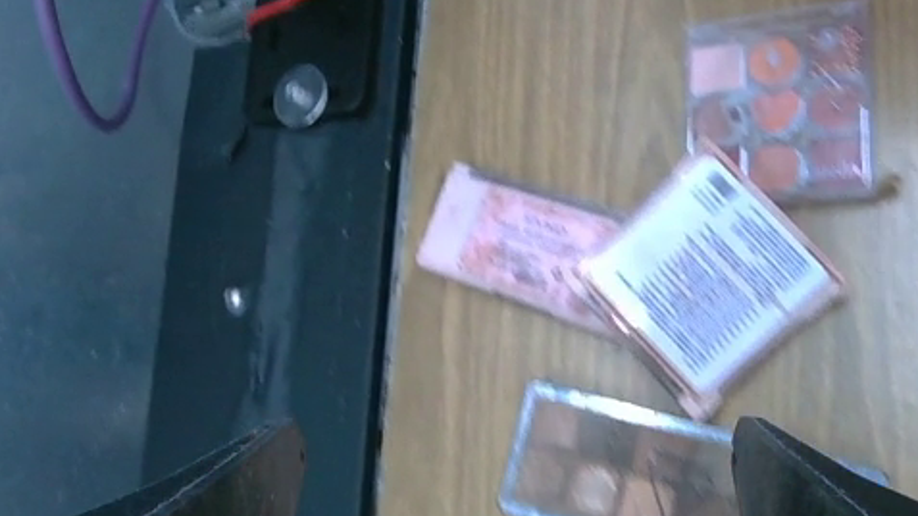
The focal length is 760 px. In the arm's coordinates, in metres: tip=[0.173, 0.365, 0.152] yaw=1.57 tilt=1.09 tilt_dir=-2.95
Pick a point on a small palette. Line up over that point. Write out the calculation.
Small palette: at (780, 81)
Spot straight below the gripper: (651, 455)
Error right in the image ≈ 0.053 m
Error up in the image ≈ 0.130 m
Image right, in the arm's axes = (cos(yaw), sin(yaw)) = (cos(1.57), sin(1.57)) = (0.001, 1.000)
Image up, in the arm's axes = (-sin(yaw), cos(yaw)) = (-1.000, 0.001)
Move = error right × image right + error up × image up = 0.053 × (0.001, 1.000) + 0.130 × (-1.000, 0.001) = (-0.130, 0.053) m
Goal = tip + move = (0.173, 0.365) + (-0.130, 0.053) = (0.043, 0.418) m
Distance to move = √((-0.130)² + 0.053²) = 0.140 m
Lined up before the move (within 0.02 m)? 0.140 ≥ 0.02, so no
